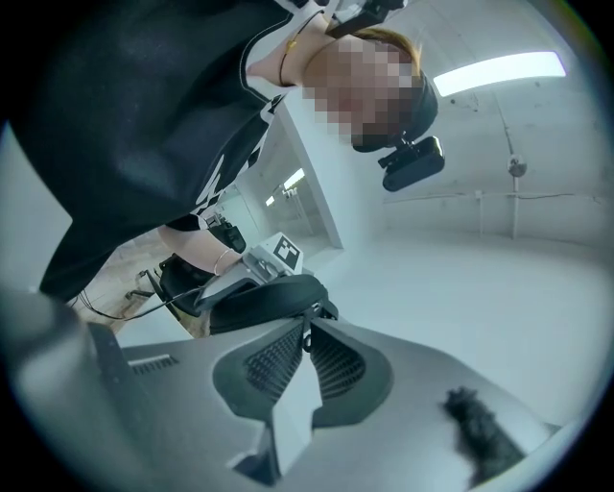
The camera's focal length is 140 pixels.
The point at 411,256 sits 128 centimeters from the camera.
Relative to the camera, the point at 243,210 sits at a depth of 588 centimeters.
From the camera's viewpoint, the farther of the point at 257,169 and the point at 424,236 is the point at 257,169.
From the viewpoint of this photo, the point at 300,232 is 466 centimeters away.
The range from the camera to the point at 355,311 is 101 centimeters.
